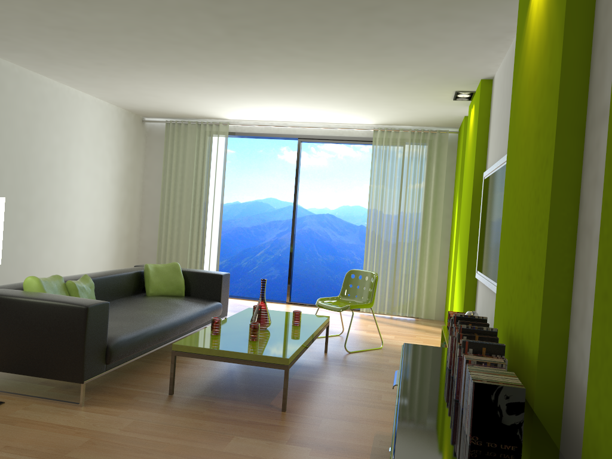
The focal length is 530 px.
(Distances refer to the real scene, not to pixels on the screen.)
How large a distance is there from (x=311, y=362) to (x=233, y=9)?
115 inches

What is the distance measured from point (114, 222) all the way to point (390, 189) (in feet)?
12.8

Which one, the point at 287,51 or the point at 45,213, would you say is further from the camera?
the point at 45,213

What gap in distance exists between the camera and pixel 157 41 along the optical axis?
14.5 ft

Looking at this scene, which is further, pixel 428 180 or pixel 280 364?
pixel 428 180

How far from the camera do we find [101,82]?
19.7 feet

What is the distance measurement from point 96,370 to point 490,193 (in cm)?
312

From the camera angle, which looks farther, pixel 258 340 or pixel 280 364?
pixel 258 340

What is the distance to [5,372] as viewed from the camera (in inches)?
131

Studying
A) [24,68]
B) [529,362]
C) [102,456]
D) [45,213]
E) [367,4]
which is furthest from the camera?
[45,213]

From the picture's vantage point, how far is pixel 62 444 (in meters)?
2.72

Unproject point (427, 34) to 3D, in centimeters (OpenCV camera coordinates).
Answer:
(87, -140, 381)

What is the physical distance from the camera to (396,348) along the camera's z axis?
542 cm

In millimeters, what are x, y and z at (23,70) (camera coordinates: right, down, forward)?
(-2988, -1676, 5597)

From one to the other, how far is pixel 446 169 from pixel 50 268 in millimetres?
5222

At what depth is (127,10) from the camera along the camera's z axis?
3767 mm

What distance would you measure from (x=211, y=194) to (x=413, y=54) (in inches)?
171

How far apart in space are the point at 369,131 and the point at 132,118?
3465 millimetres

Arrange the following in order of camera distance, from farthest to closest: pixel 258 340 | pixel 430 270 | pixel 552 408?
pixel 430 270, pixel 258 340, pixel 552 408

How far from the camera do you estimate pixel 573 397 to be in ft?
6.16

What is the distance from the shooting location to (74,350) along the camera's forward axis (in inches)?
127

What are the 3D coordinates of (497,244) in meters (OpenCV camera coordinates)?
(1.31, 0.10, 3.62)

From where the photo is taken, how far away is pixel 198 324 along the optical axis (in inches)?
191
